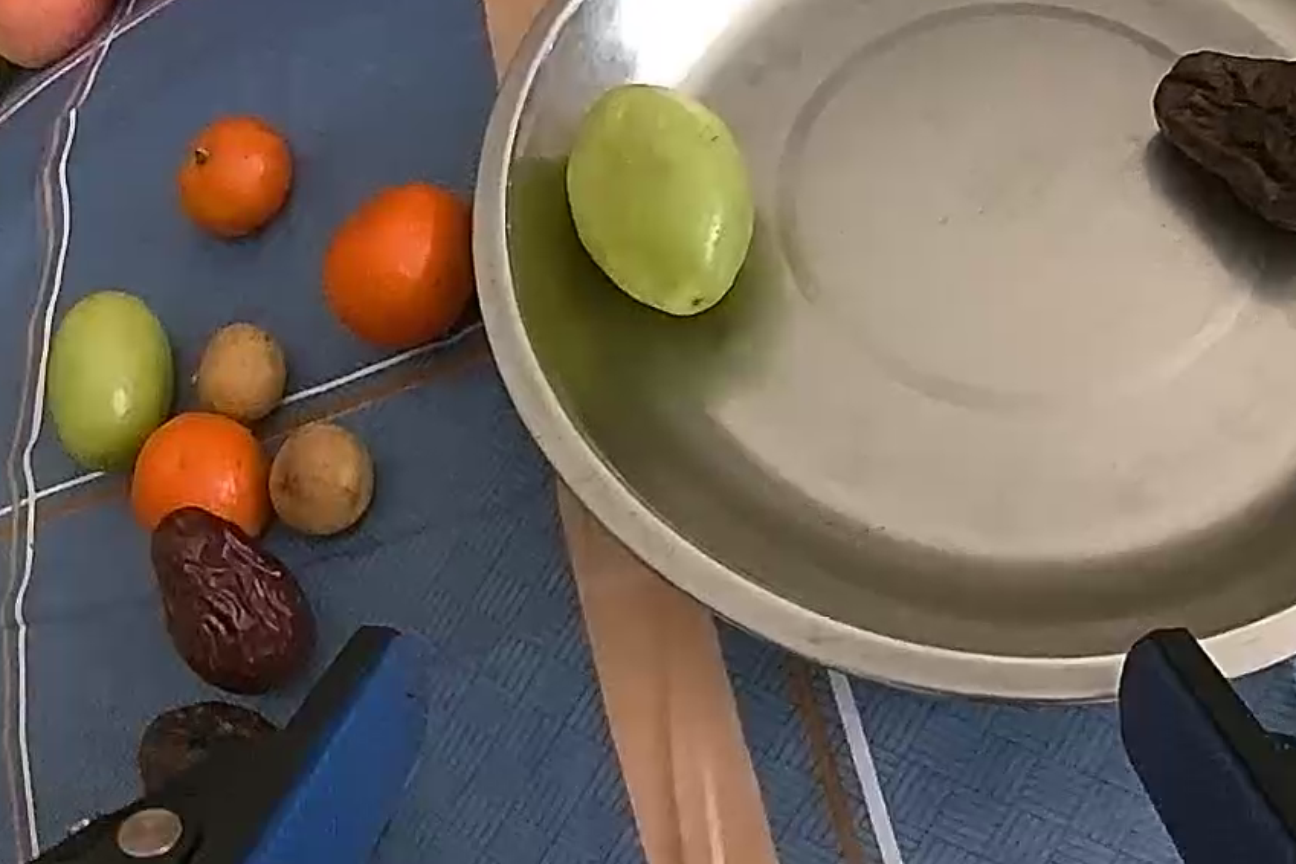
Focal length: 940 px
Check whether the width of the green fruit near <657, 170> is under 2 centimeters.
No
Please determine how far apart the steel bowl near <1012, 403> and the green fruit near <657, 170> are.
Approx. 8.6 centimeters
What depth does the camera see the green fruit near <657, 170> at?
Approx. 18.5 centimeters
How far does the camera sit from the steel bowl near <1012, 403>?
Approx. 18.4 centimeters
